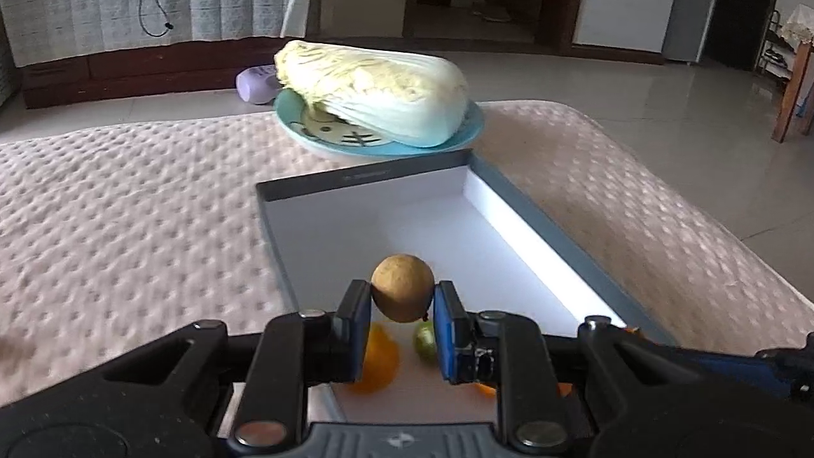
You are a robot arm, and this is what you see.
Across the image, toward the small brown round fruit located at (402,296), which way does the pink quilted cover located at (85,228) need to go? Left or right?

right

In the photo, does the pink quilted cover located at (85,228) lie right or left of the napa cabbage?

left

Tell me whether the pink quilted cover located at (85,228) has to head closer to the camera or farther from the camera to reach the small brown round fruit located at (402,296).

closer

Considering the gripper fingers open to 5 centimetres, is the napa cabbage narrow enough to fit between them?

no

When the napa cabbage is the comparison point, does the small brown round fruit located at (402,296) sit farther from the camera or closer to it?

closer

